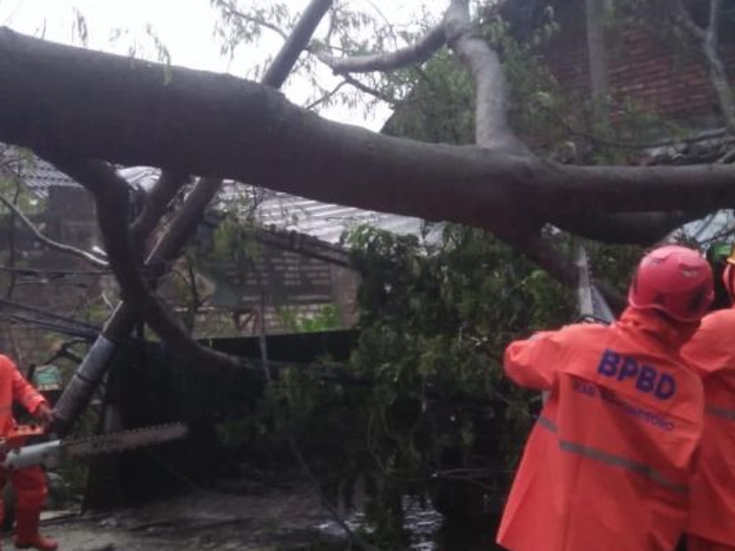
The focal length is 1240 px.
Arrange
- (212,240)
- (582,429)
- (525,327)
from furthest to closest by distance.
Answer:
(212,240)
(525,327)
(582,429)

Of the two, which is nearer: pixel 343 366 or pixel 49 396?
pixel 343 366

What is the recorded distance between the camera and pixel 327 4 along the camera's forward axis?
6.41 metres

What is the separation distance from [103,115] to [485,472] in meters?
4.61

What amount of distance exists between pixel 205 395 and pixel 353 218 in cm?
199

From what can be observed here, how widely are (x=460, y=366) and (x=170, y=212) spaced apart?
3.18m

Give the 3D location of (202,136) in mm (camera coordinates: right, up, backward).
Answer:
(-537, 454, -4025)

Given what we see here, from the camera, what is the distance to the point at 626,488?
13.4ft

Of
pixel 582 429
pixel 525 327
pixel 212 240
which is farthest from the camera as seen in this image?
pixel 212 240

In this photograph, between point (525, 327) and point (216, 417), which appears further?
point (216, 417)

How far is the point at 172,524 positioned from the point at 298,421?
72.4 inches

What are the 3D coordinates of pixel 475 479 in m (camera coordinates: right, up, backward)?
(0.68, -1.29, -7.90)

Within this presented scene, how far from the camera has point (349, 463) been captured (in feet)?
26.9

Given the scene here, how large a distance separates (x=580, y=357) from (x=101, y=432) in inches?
264

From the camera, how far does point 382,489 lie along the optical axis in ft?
25.9

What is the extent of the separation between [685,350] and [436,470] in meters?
3.66

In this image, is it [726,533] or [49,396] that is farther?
[49,396]

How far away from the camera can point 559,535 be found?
4072 millimetres

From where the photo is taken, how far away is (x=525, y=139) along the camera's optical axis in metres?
8.43

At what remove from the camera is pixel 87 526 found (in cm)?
947

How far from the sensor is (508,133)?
232 inches

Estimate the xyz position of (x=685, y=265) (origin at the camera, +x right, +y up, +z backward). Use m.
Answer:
(1.05, 0.03, -4.13)

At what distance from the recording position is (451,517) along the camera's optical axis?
872 centimetres
